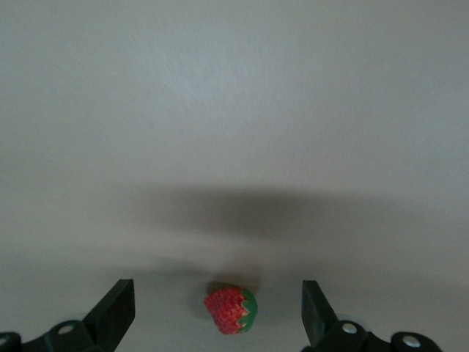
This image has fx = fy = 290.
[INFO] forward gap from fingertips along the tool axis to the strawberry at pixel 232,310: 1.2 inches
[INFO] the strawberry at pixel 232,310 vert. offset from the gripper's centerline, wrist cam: down: 1.3 inches
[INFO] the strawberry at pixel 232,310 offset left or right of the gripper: right: 0.3 inches
